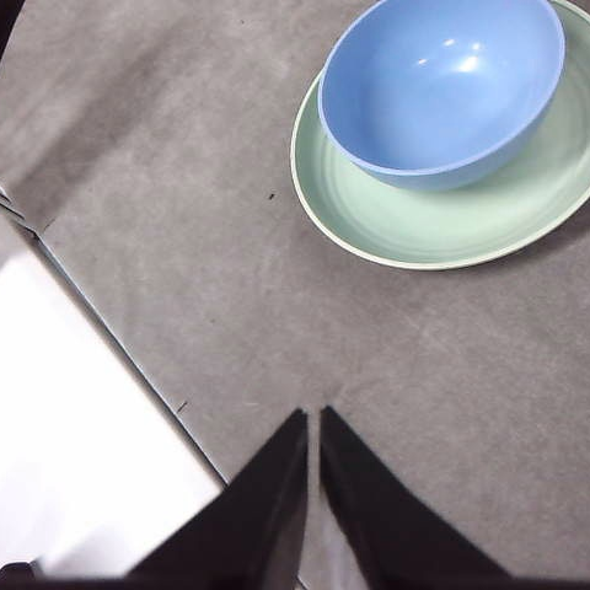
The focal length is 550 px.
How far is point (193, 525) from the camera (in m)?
0.077
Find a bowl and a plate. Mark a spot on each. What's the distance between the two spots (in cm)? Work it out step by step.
Bowl: at (436, 91), depth ~ 36.2 cm
Plate: at (475, 224), depth ~ 32.8 cm
Difference in the image plane ~ 9.2 cm
Depth difference = 36.2 - 32.8 = 3.4 cm
Straight-line distance = sqrt(difference in the image plane**2 + depth difference**2) = sqrt(9.2**2 + 3.4**2) = 9.8 cm
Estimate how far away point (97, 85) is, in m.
0.517
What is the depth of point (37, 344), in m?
0.430
